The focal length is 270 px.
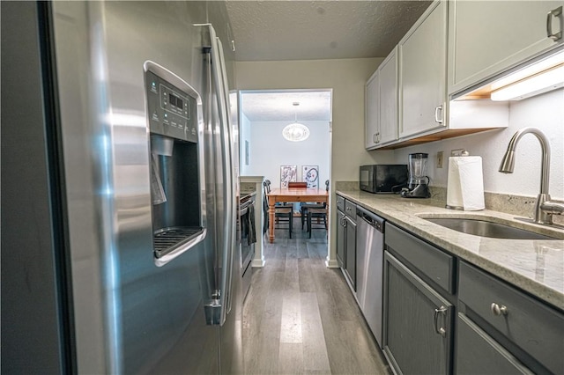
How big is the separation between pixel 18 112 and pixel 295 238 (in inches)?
175

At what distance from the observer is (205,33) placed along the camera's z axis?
795mm

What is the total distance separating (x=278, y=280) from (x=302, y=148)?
4.76 meters

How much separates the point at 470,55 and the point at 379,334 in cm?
158

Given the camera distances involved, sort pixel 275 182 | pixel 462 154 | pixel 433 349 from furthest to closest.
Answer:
pixel 275 182
pixel 462 154
pixel 433 349

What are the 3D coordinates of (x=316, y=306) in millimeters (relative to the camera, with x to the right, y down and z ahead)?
(293, 1007, 2305)

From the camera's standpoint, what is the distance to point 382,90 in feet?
8.50

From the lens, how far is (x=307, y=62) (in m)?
3.19

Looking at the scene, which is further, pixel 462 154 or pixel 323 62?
pixel 323 62

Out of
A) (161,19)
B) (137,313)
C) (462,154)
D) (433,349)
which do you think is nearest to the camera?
(137,313)

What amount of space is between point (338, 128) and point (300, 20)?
1.25m

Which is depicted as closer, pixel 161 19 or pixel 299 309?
pixel 161 19

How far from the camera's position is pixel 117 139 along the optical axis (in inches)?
16.6

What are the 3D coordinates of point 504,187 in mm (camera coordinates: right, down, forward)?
(1224, -2, 1504)

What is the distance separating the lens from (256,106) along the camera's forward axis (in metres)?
5.55

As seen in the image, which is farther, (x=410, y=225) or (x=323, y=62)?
(x=323, y=62)

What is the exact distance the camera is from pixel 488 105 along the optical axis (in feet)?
4.84

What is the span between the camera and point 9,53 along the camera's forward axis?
367 millimetres

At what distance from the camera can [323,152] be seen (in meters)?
7.17

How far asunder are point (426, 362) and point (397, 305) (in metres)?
0.32

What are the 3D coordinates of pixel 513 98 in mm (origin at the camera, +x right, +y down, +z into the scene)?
(1155, -447, 1365)

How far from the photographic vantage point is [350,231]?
248cm

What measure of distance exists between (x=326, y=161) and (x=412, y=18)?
4.93 meters
